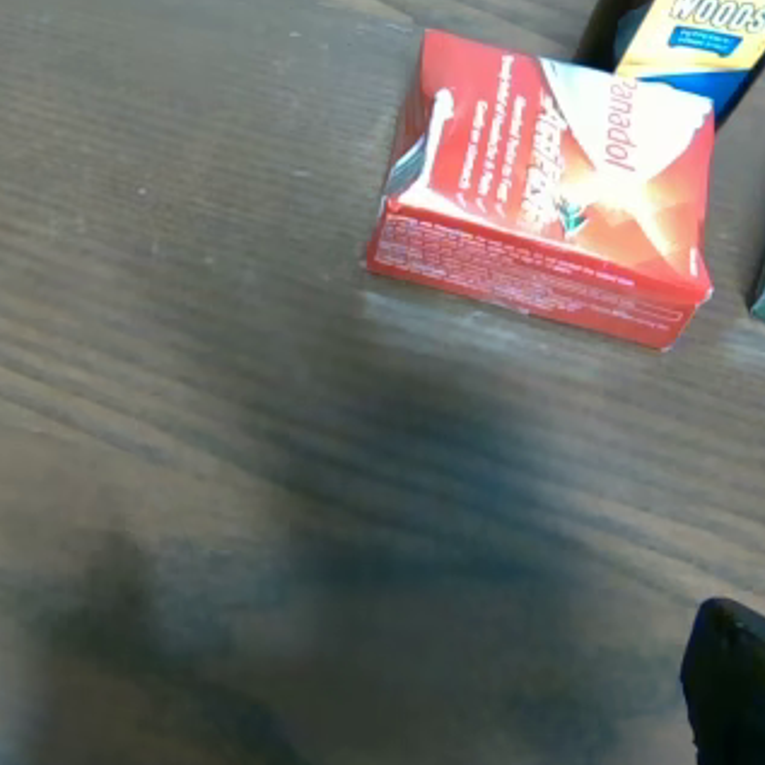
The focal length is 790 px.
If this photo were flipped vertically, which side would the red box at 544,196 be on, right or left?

right

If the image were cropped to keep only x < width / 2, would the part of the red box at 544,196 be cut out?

yes

